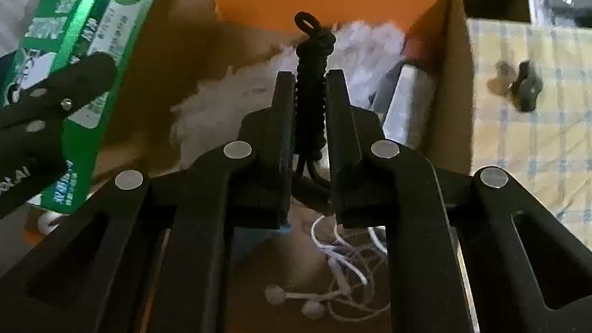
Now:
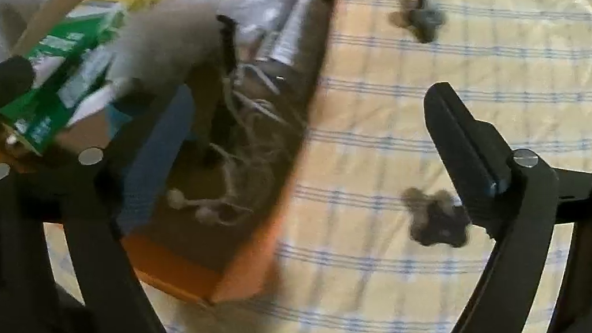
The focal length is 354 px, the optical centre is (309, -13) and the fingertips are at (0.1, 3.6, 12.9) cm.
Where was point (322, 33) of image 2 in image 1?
[427, 109]
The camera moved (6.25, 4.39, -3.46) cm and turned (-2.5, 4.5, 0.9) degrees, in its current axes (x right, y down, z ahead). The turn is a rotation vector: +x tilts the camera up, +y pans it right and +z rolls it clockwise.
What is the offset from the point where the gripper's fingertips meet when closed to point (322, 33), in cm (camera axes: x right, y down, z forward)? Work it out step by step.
In image 1: (427, 109)
Lens distortion: too large to triangulate
Depth ≈ 29.3 cm
Right of the camera = (x - centre x) * depth / focal length = (322 - 309) * 29.3 / 354 = 1.1 cm
Down from the camera = (y - centre y) * depth / focal length = (33 - (-13)) * 29.3 / 354 = 3.8 cm
Offset = (right, down, depth) - fingertips = (1.1, 3.8, 29.3) - (0.1, 3.6, 12.9) = (1.0, 0.2, 16.4) cm
Would closing now pinch that exact spot? no
